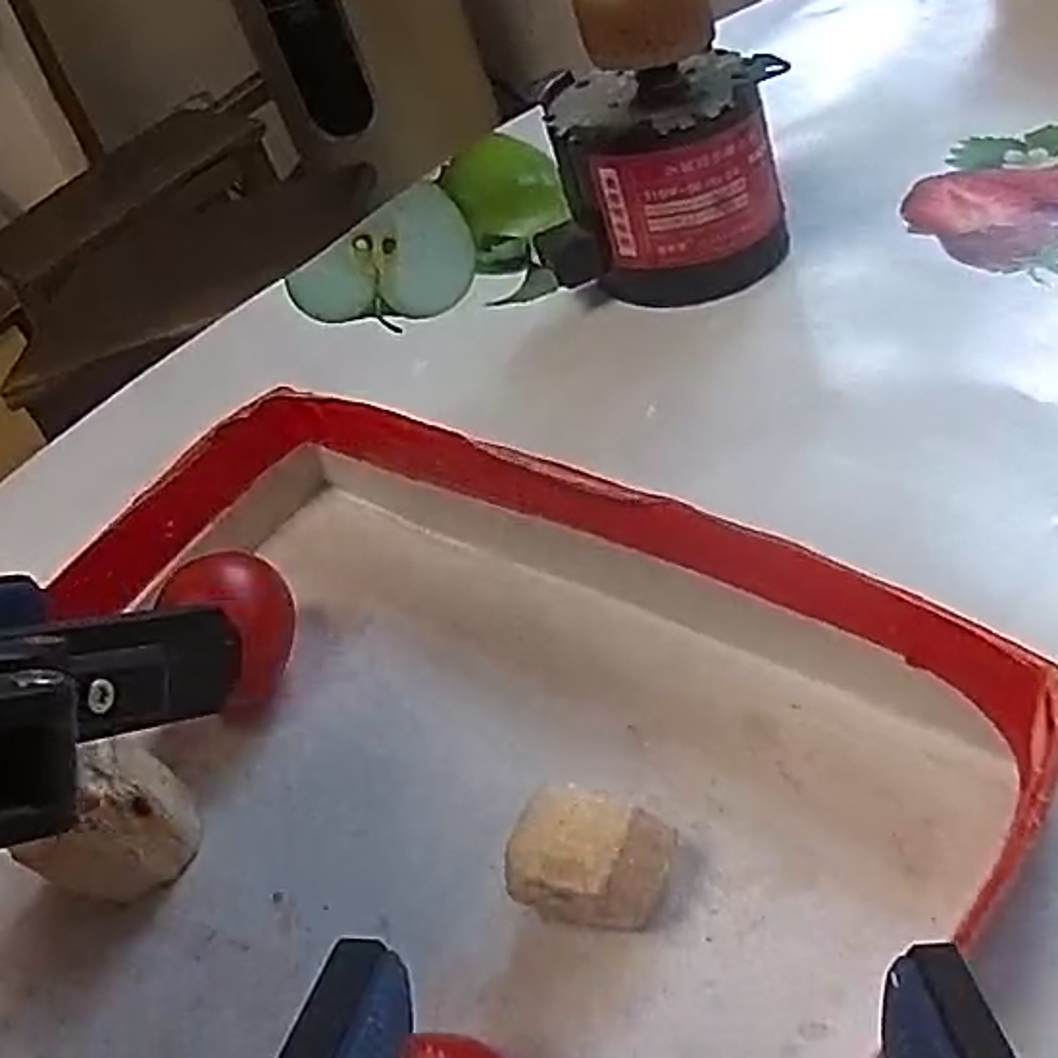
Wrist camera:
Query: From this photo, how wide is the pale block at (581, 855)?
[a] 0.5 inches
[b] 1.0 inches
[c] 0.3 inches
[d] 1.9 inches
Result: b
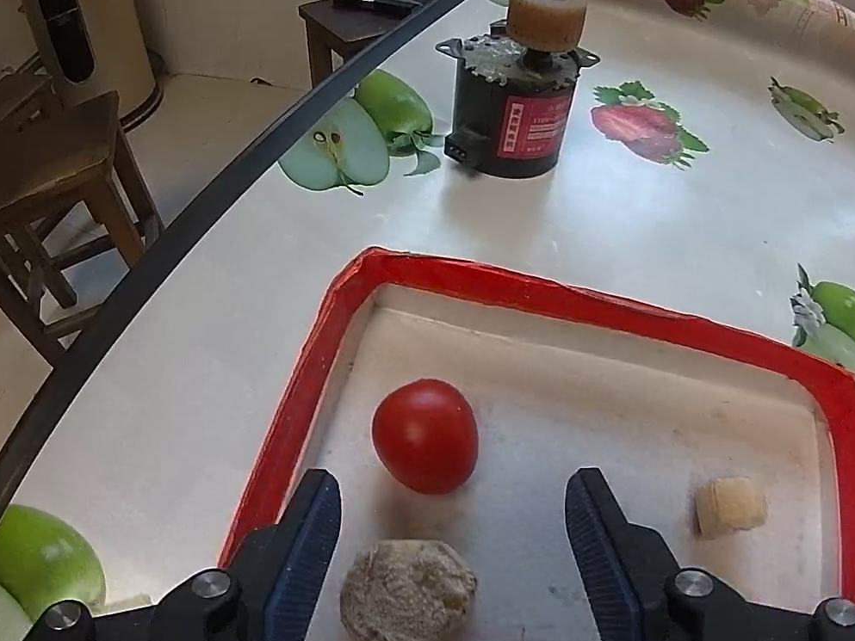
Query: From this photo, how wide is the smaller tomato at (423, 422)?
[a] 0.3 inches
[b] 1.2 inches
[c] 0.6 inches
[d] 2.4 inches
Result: b
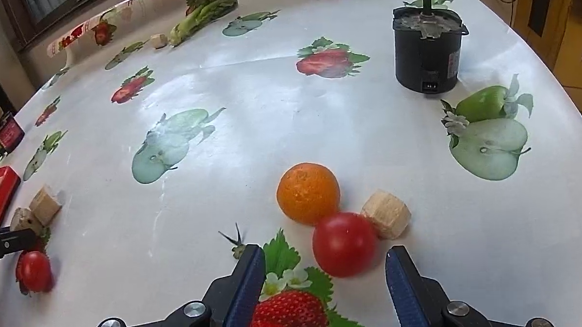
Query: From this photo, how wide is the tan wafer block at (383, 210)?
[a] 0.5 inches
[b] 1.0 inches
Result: b
